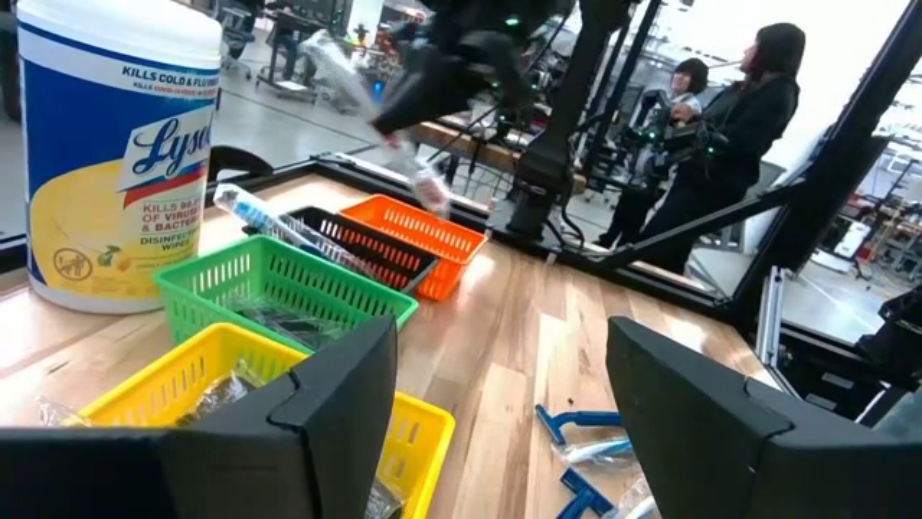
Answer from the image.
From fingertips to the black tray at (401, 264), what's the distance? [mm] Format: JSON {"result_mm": 397}
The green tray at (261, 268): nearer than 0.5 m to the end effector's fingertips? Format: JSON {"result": true}
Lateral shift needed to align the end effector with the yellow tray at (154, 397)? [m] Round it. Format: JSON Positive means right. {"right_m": -0.17}
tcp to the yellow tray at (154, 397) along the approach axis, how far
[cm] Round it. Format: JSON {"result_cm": 10}
